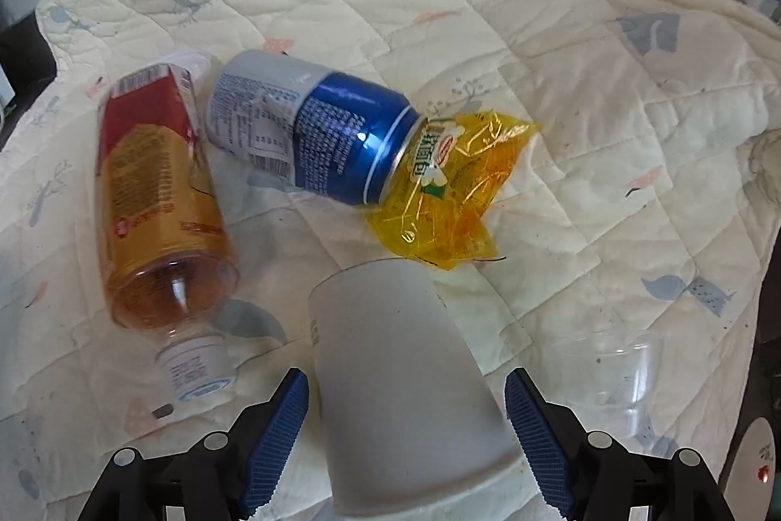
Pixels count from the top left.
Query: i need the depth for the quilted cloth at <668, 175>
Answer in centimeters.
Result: 16.4 cm.
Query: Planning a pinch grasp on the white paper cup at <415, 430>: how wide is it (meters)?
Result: Roughly 0.055 m.
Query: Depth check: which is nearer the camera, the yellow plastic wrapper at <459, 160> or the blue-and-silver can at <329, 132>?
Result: the blue-and-silver can
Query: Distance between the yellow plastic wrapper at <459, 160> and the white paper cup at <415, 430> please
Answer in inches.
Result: About 5.1 in.
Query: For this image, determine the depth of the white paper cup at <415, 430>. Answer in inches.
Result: Somewhere near 3.7 in.
